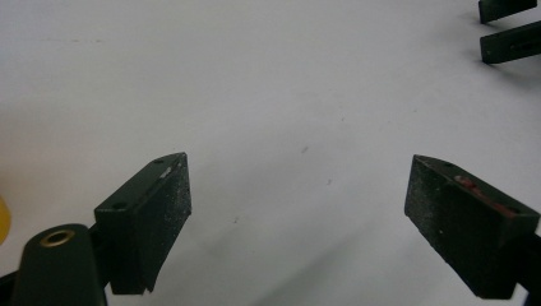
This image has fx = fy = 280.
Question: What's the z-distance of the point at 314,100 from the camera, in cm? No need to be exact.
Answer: 17 centimeters

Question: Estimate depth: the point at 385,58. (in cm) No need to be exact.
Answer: 21 centimeters

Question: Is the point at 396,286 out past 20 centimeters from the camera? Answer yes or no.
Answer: no

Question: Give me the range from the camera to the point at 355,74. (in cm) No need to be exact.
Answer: 20 centimeters

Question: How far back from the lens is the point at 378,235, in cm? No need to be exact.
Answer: 13 centimeters

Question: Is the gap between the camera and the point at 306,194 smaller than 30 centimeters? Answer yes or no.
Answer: yes

